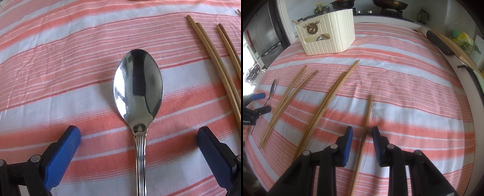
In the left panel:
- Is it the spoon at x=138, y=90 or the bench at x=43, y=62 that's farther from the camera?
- The bench
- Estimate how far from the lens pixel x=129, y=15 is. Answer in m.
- Around 0.174 m
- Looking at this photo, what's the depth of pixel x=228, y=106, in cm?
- Around 11.3 cm
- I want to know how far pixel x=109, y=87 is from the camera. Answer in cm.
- Around 13.3 cm
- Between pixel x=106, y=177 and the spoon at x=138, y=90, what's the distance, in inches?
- Around 2.9 in
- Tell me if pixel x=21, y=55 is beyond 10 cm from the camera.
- Yep
